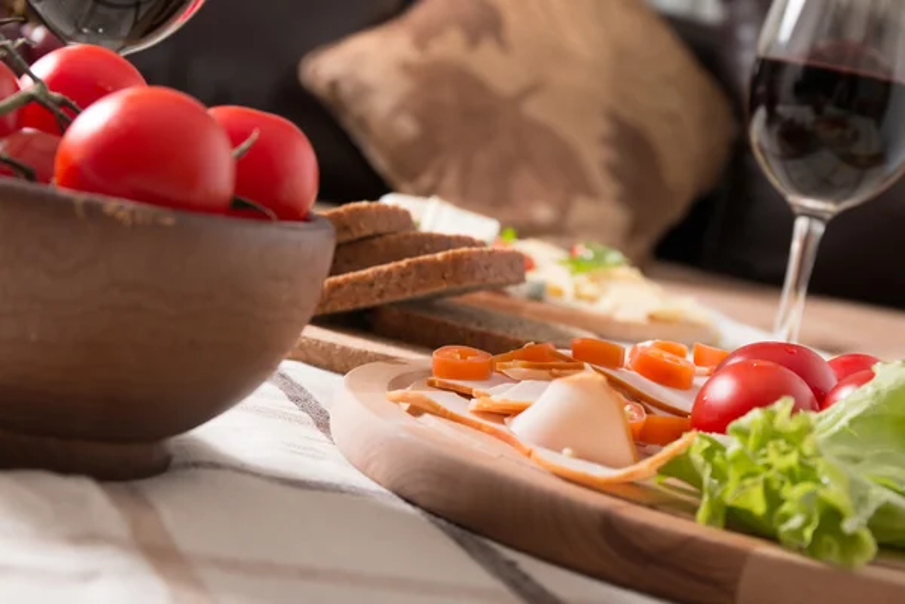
**Relative to the camera, is pixel x=94, y=354 farther off than the slice of whole grain bread at x=465, y=328? (yes/no)**
No.

**Pixel x=607, y=261 — depth?**
123.7 cm.

**How far does pixel x=76, y=468 lie from the point of view of this shot?**
56.7 cm.

**What is the depth value of pixel x=147, y=195?**
54.9 cm.

**From the slice of whole grain bread at x=465, y=328, how far is pixel x=147, y=195?**
35.1 cm.

**Distance of pixel x=94, y=354 relative to pixel x=76, y=468?**
4.2 cm.

